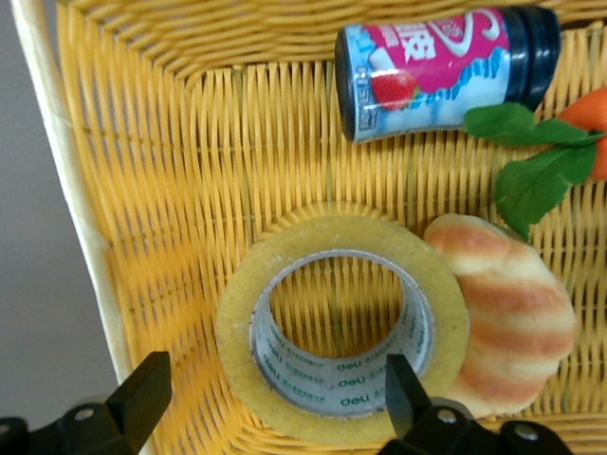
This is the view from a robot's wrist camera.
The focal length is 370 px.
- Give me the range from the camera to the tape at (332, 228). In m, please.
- 0.152 metres
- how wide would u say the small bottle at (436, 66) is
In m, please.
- 0.043 metres
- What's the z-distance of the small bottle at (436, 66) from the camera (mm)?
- 138 millimetres
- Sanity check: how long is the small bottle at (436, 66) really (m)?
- 0.083 metres
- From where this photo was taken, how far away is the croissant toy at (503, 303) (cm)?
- 17.4 centimetres
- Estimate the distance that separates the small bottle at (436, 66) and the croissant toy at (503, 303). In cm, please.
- 11.3 centimetres
